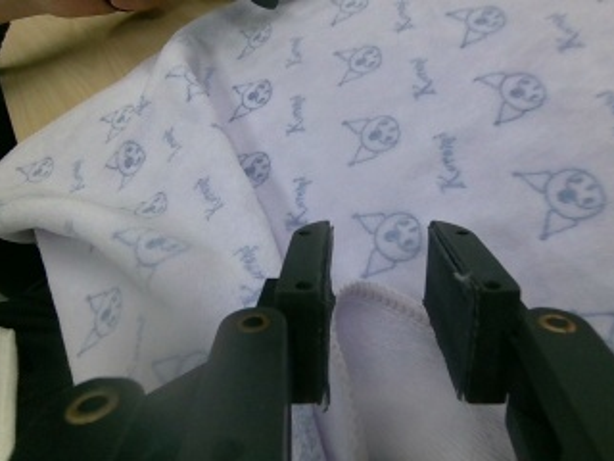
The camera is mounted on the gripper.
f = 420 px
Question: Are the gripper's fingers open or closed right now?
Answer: The gripper is open, with a clear gap between its two fingers.

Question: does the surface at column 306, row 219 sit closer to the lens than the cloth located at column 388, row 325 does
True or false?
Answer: False.

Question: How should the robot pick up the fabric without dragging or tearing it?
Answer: Pinch it gently near the stitched edge and lift slowly so the folds can fall free.

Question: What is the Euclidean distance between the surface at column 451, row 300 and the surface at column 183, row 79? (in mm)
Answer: Approximately 204 millimeters.

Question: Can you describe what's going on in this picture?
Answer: A dark two-fingered gripper is positioned over a pale, lilac-white cloth printed with blue cartoon faces and lettering. The cloth is spread with some folds, and part of its stitched edge lies between the fingers. A light wooden surface shows at the upper left.

